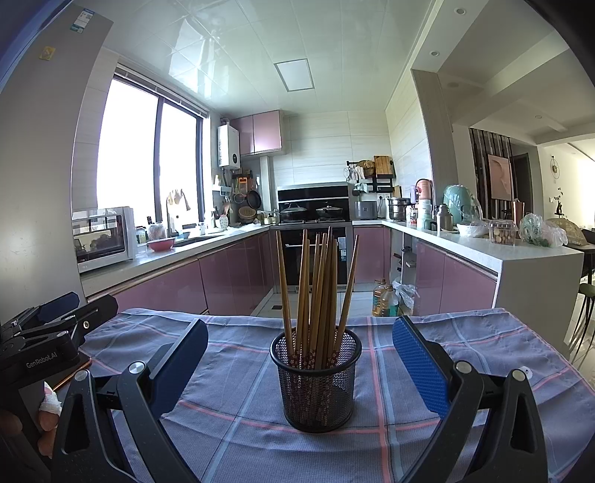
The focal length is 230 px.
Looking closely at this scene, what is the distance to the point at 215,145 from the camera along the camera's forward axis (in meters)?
2.343

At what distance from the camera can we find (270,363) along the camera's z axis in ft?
1.072

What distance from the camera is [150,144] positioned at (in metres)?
1.486

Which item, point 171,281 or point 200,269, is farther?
point 200,269

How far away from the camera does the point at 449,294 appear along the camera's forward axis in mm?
829

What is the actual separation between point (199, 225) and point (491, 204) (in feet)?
13.317

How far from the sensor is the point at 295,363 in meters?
0.223

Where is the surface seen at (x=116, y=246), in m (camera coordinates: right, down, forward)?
(-0.795, -0.048, 0.765)

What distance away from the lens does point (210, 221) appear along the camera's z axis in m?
2.358

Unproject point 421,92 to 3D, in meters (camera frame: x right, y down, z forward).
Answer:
(1.057, -1.420, 1.369)

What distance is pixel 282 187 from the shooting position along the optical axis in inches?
114.79

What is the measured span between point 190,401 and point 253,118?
311.9 centimetres

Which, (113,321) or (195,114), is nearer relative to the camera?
(113,321)

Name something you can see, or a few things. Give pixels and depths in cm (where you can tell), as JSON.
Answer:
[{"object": "checked cloth", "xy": [483, 353], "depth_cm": 24.4}, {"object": "cluttered counter", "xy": [521, 253]}, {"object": "black mesh cup", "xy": [316, 386]}]

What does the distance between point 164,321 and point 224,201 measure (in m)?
2.297

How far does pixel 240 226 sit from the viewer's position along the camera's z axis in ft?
8.756

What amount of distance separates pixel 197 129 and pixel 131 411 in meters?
2.868

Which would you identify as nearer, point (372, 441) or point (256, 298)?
point (372, 441)
